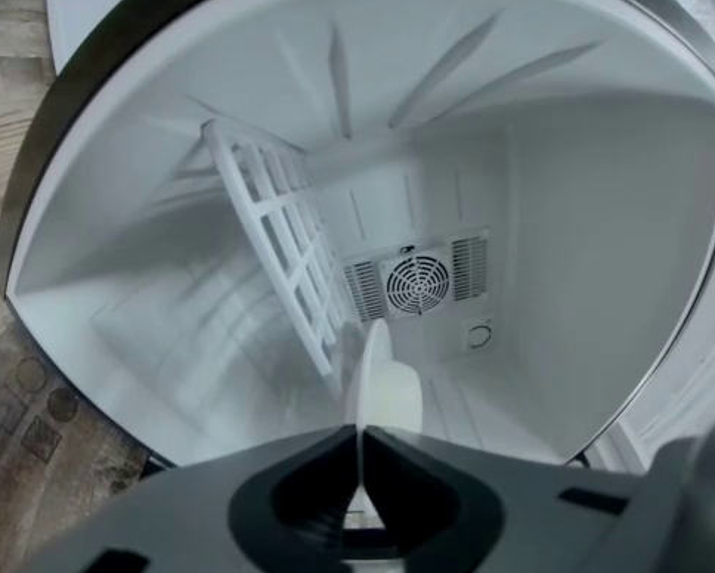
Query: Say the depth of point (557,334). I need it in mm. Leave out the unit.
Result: 197
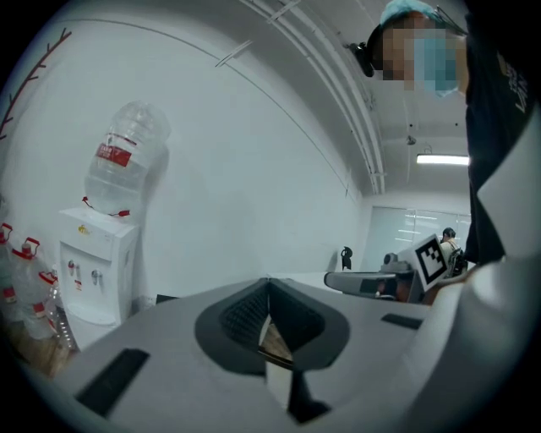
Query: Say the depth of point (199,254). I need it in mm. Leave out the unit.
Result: 704
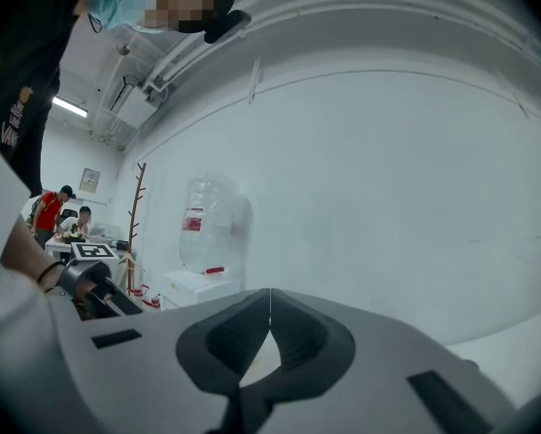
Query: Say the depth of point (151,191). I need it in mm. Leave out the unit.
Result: 1383
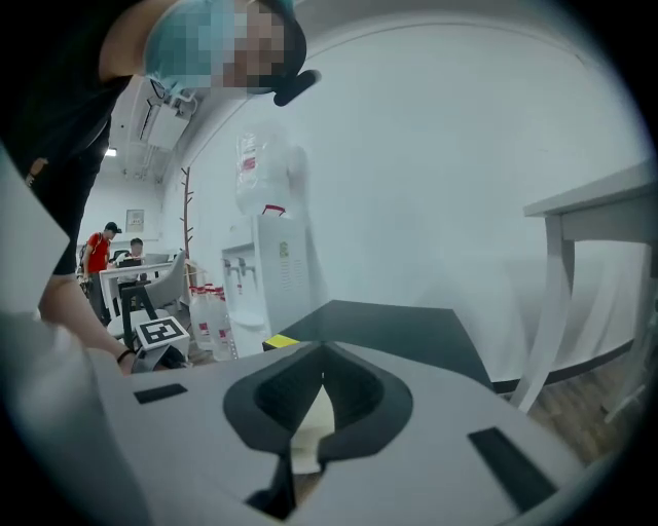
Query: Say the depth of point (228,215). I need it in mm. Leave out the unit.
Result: 1029
